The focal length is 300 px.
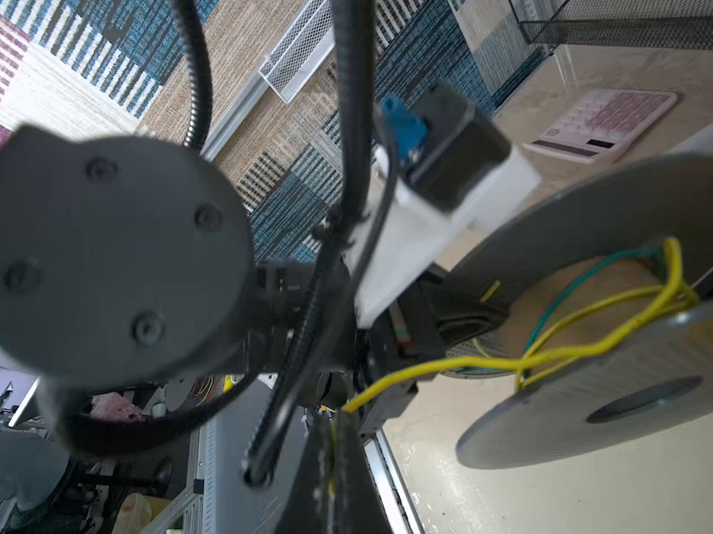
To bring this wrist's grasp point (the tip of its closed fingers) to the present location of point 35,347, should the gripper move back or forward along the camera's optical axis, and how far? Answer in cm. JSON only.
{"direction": "back", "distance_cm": 3.4}

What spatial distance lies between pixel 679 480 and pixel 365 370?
1.139ft

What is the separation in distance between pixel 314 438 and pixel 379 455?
1.537 feet

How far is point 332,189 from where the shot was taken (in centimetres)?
70.5

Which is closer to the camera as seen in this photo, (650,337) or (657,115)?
(650,337)

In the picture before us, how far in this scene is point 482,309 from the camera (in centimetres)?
18.5

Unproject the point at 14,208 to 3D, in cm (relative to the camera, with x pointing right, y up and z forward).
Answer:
(-8.2, 1.3, 6.5)

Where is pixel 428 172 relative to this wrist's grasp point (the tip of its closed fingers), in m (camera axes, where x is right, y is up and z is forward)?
(0.034, 0.081, 0.016)

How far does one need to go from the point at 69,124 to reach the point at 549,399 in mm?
714

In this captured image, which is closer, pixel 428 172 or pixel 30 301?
pixel 30 301

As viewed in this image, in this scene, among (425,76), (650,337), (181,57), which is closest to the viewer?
(650,337)

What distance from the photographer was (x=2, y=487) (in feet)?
5.605

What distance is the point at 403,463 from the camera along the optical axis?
45.3 centimetres

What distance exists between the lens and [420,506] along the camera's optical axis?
415mm

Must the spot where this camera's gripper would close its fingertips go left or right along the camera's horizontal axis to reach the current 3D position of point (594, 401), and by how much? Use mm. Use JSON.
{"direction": "right", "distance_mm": 104}

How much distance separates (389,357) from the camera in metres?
0.131

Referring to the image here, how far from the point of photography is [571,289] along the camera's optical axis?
0.176m

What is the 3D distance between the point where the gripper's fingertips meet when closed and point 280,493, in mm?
602

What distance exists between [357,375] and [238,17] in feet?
1.913

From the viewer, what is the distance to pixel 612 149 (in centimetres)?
44.6

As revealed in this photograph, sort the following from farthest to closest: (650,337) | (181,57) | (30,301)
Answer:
(181,57) → (650,337) → (30,301)

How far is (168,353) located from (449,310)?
0.452 ft

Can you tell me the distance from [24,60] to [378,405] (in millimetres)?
680

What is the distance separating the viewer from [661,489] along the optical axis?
30.2cm

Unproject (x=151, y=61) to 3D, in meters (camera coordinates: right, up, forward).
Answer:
(-0.340, 0.320, 0.467)

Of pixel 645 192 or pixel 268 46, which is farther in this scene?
pixel 268 46

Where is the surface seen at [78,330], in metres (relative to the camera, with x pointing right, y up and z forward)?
(-0.063, -0.014, 0.063)
